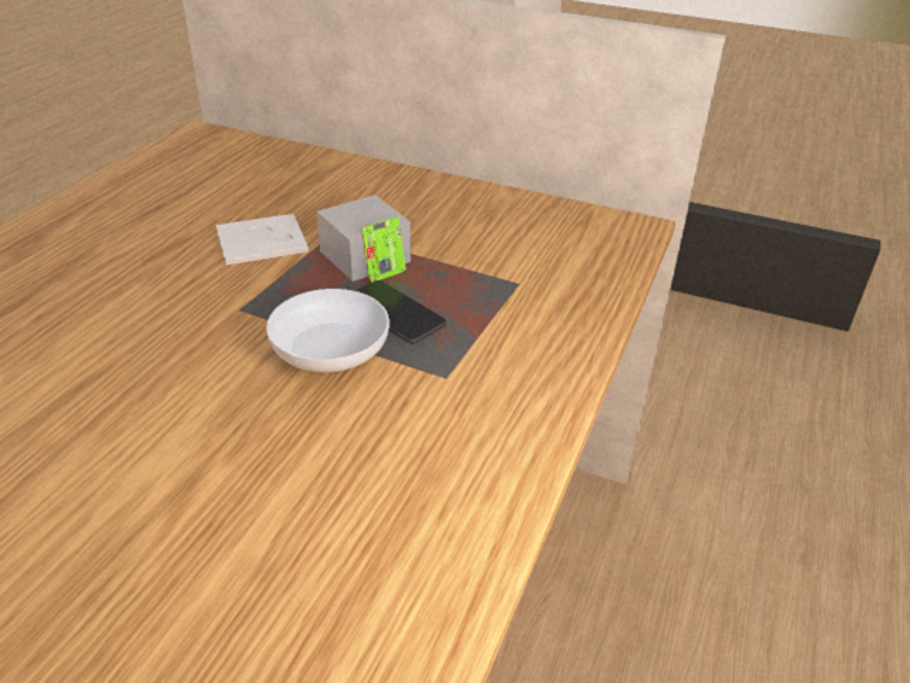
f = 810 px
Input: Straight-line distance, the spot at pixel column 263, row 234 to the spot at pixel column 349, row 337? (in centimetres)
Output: Approx. 33.4 centimeters.
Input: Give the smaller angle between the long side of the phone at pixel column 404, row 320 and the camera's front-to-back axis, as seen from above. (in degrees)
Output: Approx. 47°.
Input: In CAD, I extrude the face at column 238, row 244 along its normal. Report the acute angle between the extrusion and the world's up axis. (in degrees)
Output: Approx. 1°.
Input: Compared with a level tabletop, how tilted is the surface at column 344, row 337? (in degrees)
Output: Approx. 0°.
